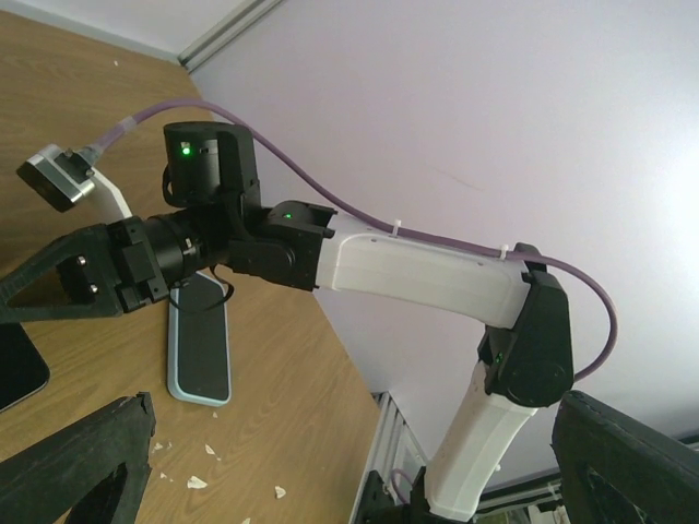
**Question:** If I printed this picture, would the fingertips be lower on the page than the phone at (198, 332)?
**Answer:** Yes

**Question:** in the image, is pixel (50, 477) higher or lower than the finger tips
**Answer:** Lower

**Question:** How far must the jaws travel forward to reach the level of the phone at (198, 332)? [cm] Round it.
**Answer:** About 31 cm

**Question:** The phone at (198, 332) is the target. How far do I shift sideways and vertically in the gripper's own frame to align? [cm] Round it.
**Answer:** Left by 16 cm and down by 19 cm

